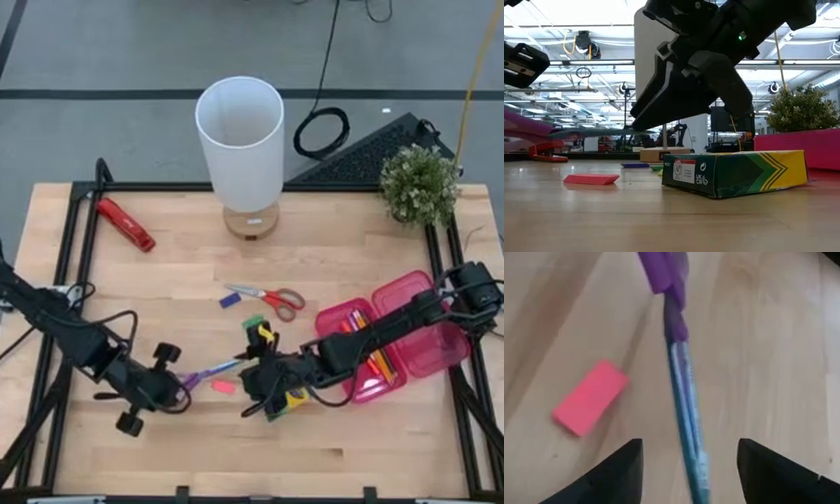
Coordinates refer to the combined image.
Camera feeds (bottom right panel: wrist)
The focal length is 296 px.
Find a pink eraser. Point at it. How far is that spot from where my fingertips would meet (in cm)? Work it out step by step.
Where the fingertips would meet: at (690, 449), depth ≈ 10.9 cm
Pink eraser: at (589, 397), depth ≈ 15.8 cm
Forward = object depth - fingertip depth = 15.8 - 10.9 = 4.9 cm
Right of the fingertips ≈ -4.9 cm
Down from the fingertips ≈ -1.9 cm
Total distance = √(forward² + right² + down²) = √(4.9² + (-4.9)² + (-1.9)²) = 7.2 cm
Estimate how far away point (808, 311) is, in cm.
31.7
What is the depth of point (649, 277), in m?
0.148
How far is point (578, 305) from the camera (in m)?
0.182
